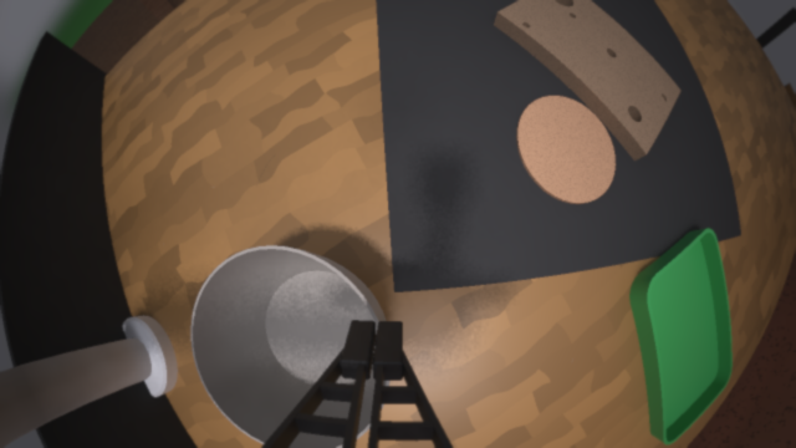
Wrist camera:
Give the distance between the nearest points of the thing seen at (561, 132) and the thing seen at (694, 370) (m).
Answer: 0.08 m
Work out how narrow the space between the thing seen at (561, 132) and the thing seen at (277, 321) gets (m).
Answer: 0.16 m
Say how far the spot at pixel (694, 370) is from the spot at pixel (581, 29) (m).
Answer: 0.40 m
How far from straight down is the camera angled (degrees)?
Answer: 9 deg
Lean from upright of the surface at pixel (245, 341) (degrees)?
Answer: 13 deg
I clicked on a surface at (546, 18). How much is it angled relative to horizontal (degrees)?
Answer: 0 deg
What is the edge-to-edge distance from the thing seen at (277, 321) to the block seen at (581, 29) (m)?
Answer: 0.26 m
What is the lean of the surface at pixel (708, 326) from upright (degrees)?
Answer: 90 deg
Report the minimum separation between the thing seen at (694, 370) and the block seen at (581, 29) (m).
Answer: 0.10 m
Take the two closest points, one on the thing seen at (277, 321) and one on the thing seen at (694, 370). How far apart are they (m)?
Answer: 0.22 m
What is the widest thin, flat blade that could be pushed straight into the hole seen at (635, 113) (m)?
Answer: 0.02 m
